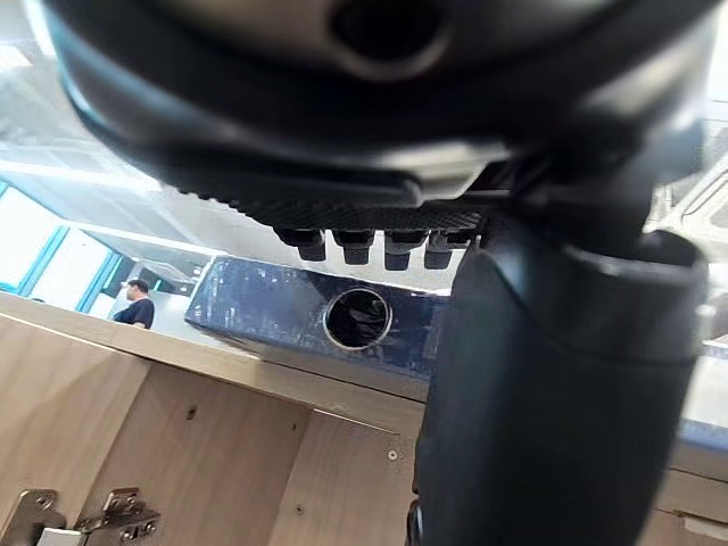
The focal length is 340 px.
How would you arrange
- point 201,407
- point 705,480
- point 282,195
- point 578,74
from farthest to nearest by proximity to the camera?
point 201,407
point 705,480
point 282,195
point 578,74

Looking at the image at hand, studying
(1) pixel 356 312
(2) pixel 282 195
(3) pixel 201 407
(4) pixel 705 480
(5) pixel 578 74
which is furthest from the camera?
(3) pixel 201 407

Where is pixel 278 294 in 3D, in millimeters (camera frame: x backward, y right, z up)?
(-163, -48, -2)

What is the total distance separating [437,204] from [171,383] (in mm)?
273

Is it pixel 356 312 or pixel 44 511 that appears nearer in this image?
pixel 356 312

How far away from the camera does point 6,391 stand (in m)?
0.18

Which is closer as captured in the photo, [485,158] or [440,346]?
[485,158]

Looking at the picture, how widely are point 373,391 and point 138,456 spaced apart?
18.5 cm

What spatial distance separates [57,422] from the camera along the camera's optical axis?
0.648ft

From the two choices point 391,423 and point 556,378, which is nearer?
point 556,378

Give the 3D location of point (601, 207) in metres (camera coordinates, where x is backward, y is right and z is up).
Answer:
(-0.045, 0.029, 0.011)

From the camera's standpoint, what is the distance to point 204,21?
0.04 meters

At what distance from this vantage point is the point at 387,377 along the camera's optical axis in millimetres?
144

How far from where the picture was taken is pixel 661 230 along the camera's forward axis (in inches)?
1.82

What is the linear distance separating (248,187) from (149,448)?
10.99 inches

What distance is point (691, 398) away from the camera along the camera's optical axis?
0.462 ft

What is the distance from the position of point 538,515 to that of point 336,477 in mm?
467

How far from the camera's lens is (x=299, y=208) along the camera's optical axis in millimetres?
72

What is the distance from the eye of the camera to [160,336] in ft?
0.79

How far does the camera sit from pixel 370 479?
1.467ft

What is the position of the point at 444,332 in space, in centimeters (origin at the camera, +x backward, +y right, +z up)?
(-7.2, 1.4, -0.9)

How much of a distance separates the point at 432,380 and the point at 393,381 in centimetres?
7.7

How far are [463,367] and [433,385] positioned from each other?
0.02 m
